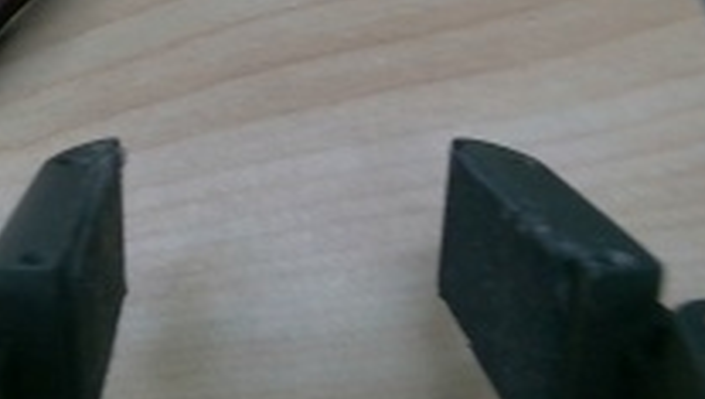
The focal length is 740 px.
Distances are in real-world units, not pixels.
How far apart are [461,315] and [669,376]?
0.035 metres

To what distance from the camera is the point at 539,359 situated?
79 millimetres

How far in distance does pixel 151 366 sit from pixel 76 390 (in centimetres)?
4.7

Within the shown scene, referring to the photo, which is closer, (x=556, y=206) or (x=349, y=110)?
(x=556, y=206)

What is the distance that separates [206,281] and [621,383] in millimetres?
67

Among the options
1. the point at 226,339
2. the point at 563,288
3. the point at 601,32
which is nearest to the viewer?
the point at 563,288

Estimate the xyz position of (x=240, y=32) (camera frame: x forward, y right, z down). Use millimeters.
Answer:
(138, -22, -32)

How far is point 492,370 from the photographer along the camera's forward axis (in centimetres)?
8.9

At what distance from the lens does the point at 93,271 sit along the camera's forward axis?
0.077 meters

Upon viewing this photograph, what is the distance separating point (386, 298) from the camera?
0.403 feet

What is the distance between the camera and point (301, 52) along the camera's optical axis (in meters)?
0.137

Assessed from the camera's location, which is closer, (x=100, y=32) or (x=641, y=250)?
(x=641, y=250)

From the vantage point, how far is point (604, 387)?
0.077 m

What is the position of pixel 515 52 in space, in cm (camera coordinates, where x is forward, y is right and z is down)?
(13.9, 2.9, -2.7)

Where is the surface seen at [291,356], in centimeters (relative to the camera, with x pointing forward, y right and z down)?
(11.9, -1.0, 2.5)

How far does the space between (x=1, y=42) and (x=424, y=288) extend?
9.3 cm

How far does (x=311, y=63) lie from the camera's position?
0.449 feet

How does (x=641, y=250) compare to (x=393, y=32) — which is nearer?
(x=641, y=250)

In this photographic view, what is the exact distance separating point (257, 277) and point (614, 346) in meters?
0.062

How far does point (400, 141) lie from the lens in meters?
0.132

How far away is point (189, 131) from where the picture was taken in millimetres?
131

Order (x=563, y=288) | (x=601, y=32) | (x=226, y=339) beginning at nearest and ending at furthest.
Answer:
(x=563, y=288), (x=226, y=339), (x=601, y=32)
